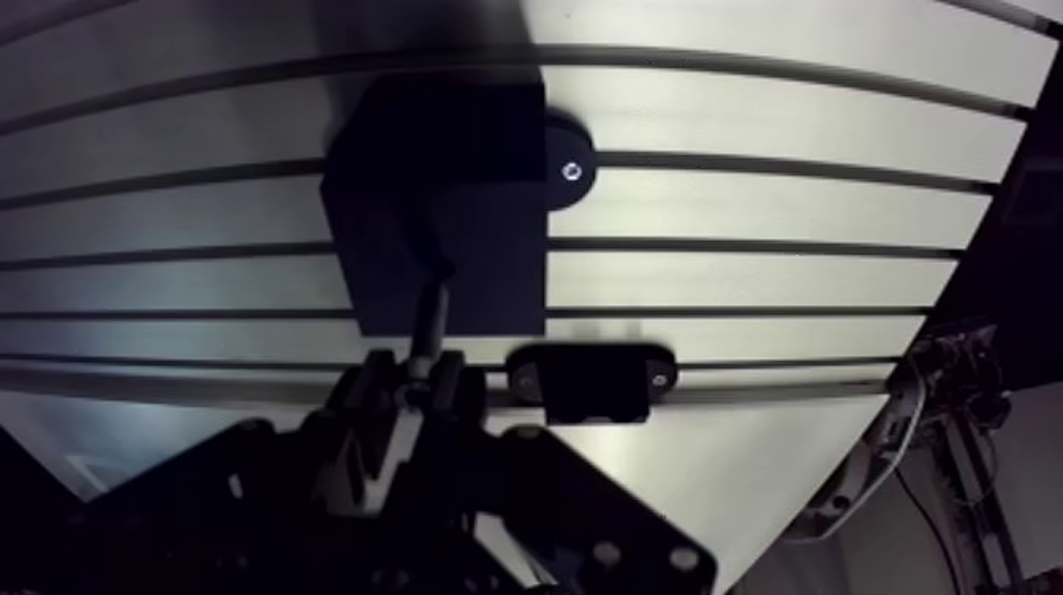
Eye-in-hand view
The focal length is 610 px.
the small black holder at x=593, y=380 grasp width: 1.8 inches.
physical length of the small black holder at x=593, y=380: 4.0 inches.
